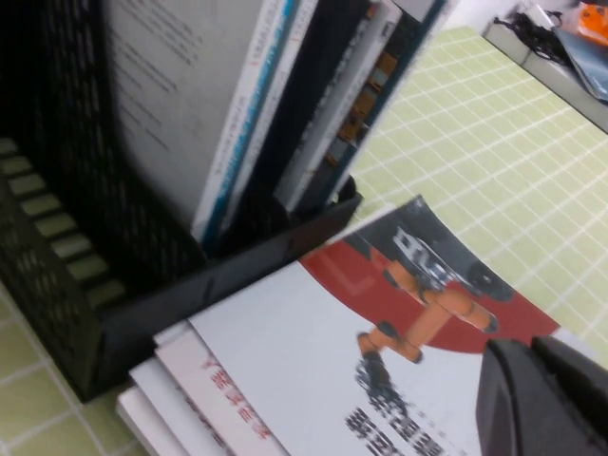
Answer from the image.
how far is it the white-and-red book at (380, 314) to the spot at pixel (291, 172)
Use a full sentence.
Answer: A string stretched from the white-and-red book at (380, 314) to the spot at pixel (291, 172) would measure 137 mm.
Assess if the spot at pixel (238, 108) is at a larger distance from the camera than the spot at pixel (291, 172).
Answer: No
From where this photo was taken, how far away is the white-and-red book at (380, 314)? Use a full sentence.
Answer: Along the camera's viewing axis, the white-and-red book at (380, 314) is 472 mm out.
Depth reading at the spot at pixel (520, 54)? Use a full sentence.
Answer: The camera sees the spot at pixel (520, 54) at a depth of 1079 mm.
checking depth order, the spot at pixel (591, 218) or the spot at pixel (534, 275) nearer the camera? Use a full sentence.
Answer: Of the two, the spot at pixel (591, 218) and the spot at pixel (534, 275), the one nearest the camera is the spot at pixel (534, 275).
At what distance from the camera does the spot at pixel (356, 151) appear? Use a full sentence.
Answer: The distance between the camera and the spot at pixel (356, 151) comes out to 454 mm.
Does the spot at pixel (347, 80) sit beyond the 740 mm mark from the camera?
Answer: No
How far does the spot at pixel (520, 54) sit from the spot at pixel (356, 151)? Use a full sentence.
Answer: The Euclidean distance from the spot at pixel (356, 151) to the spot at pixel (520, 54) measures 767 mm.
